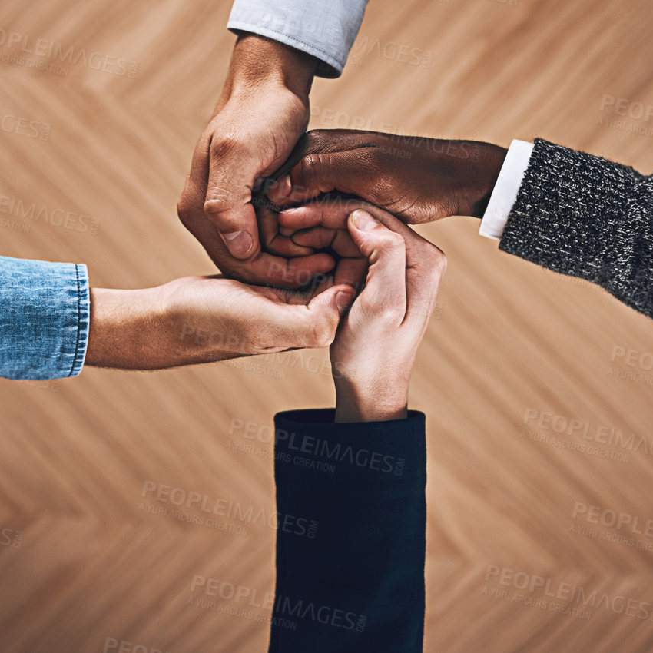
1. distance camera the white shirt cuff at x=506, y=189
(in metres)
about 0.680 m
